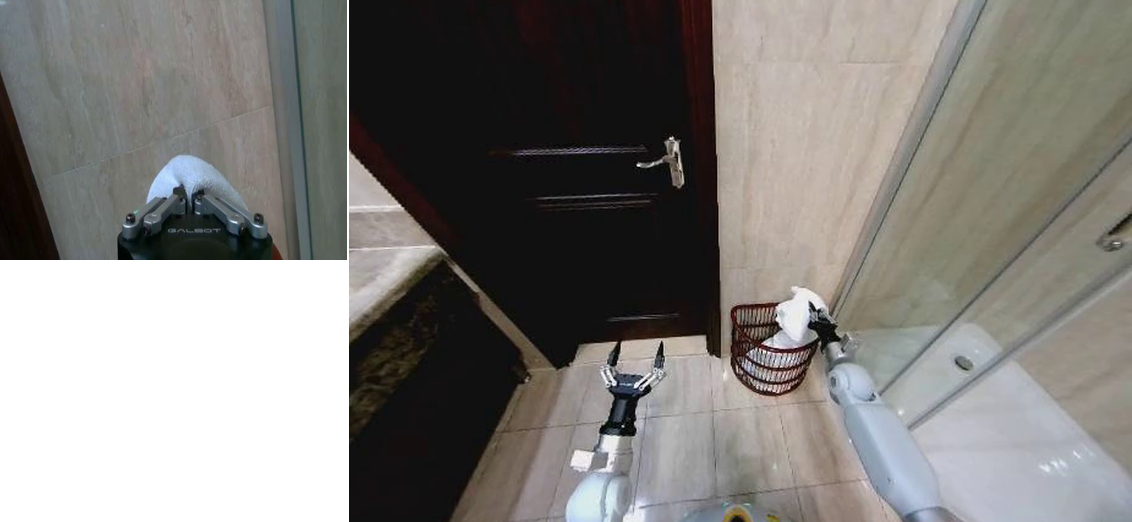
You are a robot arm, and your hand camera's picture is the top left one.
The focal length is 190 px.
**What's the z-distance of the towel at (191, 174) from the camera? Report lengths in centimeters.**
18.8 centimeters

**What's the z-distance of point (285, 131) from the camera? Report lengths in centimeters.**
33.3 centimeters

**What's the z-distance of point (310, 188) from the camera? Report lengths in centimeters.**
36.9 centimeters

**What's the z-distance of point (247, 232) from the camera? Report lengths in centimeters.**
12.8 centimeters

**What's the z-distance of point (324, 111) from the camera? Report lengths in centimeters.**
34.9 centimeters

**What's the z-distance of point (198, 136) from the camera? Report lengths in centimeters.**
35.3 centimeters

